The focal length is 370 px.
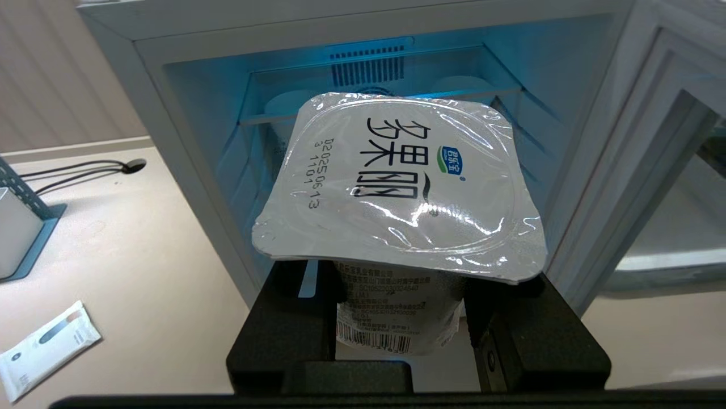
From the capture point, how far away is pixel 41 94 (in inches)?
32.80

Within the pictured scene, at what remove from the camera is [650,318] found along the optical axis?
20.90 inches

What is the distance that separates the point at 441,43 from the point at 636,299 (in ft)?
1.584

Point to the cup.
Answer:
(397, 182)

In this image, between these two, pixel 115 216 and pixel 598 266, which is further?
pixel 115 216

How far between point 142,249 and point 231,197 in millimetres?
461

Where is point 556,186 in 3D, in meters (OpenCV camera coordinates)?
(0.179, -0.017, 0.337)

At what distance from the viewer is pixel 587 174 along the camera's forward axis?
0.283 metres

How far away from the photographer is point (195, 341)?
553 mm

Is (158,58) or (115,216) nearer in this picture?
(158,58)

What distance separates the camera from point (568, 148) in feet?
1.009

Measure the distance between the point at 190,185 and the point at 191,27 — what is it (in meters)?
0.134

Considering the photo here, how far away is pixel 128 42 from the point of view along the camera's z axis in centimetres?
23.2

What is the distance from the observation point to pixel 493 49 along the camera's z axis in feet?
1.394

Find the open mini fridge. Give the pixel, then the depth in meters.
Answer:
(188, 113), 0.279 meters

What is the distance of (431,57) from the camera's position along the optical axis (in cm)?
47.5

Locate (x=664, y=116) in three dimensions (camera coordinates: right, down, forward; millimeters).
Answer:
(176, -52, 210)

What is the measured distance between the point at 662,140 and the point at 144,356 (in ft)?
2.161

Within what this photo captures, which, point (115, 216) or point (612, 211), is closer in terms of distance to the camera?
point (612, 211)
